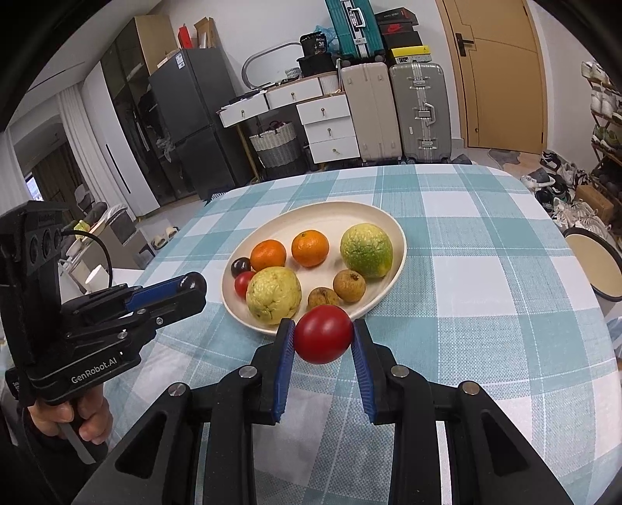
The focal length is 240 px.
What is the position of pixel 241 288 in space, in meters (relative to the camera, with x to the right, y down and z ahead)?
(-0.085, 0.021, 0.243)

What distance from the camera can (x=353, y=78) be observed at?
4.285 feet

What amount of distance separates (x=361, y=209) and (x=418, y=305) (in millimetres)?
154

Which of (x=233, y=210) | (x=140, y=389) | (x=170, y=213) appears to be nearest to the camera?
(x=140, y=389)

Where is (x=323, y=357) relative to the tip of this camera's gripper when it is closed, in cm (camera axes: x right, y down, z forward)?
(-0.1, 0.8, -1.6)

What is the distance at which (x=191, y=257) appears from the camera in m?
0.39

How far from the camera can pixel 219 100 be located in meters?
1.65

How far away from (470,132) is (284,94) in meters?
1.78

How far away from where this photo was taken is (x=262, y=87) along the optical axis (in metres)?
1.64

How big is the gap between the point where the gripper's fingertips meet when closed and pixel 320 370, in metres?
0.07

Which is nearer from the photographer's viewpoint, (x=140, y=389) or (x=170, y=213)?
(x=140, y=389)

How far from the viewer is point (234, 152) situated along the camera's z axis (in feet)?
6.50

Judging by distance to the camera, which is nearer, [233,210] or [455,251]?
[455,251]

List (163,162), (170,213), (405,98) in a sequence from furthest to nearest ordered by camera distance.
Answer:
1. (170,213)
2. (163,162)
3. (405,98)

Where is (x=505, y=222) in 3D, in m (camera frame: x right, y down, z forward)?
(0.254, -0.063, 0.255)

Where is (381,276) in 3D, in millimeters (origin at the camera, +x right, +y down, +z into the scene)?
(58, 8, 227)

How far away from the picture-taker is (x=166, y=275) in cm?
36.8

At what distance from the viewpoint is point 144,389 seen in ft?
0.64

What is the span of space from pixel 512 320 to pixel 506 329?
1.3 centimetres

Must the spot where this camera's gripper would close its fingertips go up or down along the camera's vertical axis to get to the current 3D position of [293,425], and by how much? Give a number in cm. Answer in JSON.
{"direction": "down", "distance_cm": 8.4}

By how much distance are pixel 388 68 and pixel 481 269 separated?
1.76 m

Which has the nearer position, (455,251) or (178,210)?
(455,251)

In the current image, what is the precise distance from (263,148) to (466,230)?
2035mm

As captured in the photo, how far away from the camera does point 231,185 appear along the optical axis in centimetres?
212.9

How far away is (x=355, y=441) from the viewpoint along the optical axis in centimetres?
13.4

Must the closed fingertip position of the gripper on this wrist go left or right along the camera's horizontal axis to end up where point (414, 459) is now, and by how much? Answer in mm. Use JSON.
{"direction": "right", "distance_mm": 21}

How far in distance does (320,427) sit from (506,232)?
30.9cm
